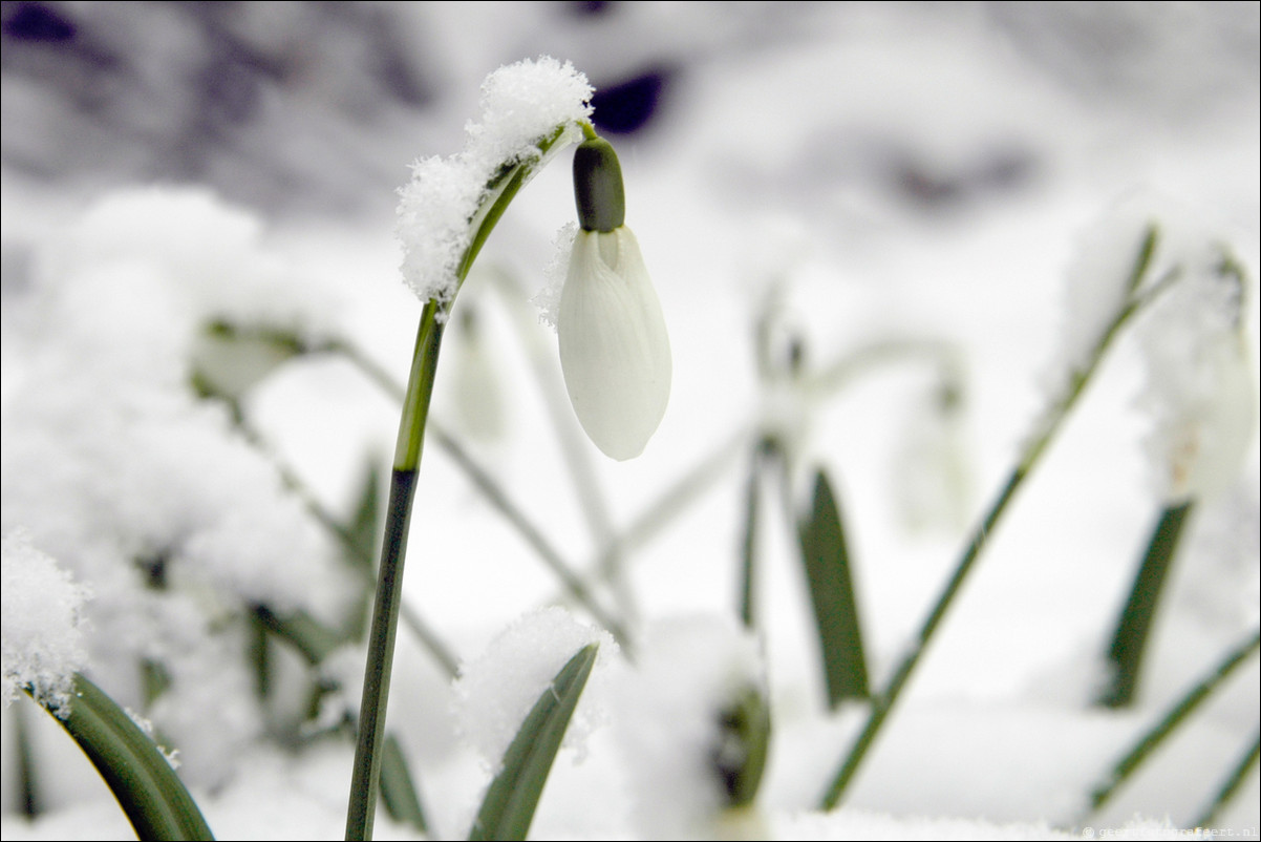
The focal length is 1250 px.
[request] Width across the narrow green leaf at (832,594), please. [millimeters]
[reply] 6 millimetres
[request] The narrow green leaf at (832,594) and the blurred stem at (998,510): which one is nearer to the camera?
[reply] Going with the blurred stem.
